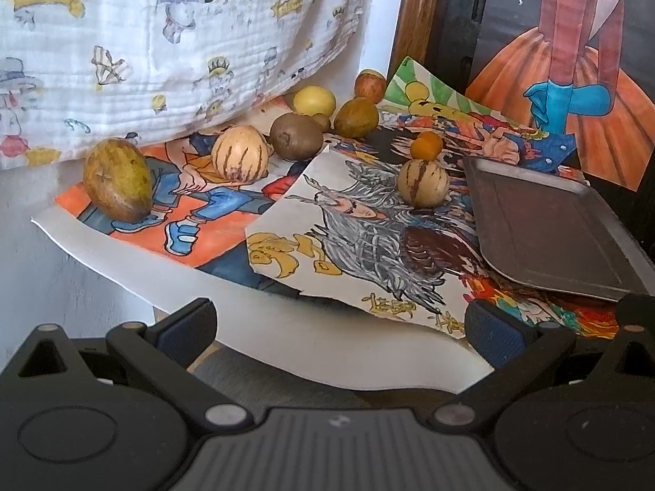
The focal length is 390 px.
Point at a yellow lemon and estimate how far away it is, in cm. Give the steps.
Location: (315, 101)
Edges: (293, 98), (335, 103)
Span in pixels = √((335 − 293)² + (103 − 98)²) = 42 px
True span ≈ 6.2 cm
Depth = focal length × true span ÷ span in pixels = 390 × 6.2 ÷ 42 = 57.6 cm
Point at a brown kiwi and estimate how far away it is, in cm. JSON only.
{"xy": [295, 137], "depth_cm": 39.2}
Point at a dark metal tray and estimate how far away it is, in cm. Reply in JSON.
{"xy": [556, 234], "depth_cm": 36.2}
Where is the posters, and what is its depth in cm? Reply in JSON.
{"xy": [338, 242], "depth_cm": 27.2}
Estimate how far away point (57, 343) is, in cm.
7.2
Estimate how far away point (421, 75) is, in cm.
80.9
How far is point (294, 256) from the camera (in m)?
0.24
